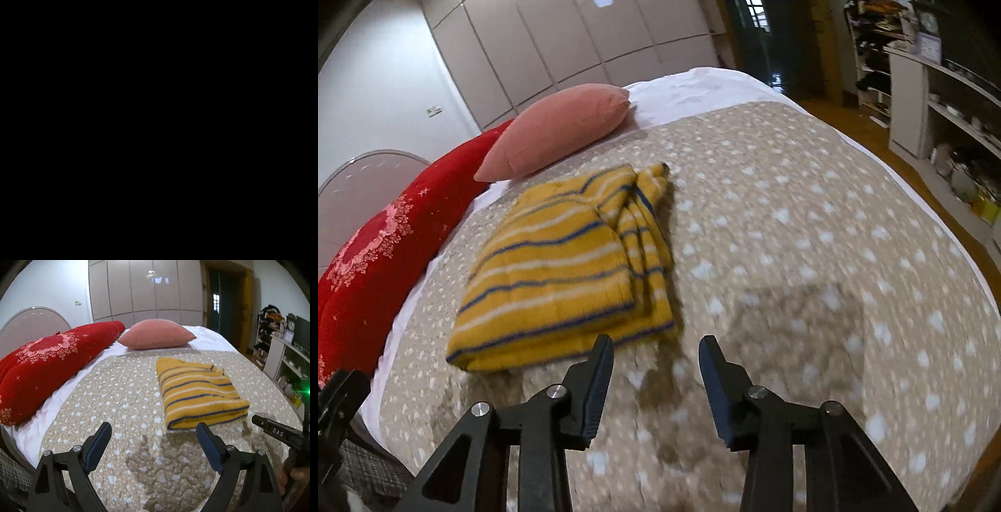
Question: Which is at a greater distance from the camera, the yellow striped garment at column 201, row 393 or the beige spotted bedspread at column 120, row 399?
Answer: the beige spotted bedspread

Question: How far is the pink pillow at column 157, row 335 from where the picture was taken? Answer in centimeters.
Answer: 58.5 cm

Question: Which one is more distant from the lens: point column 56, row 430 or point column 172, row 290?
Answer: point column 172, row 290

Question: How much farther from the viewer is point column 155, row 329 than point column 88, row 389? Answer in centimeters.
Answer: 19.3 cm

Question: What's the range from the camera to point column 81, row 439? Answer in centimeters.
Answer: 22.5 cm

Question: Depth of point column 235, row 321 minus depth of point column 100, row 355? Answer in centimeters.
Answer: 136.1 cm

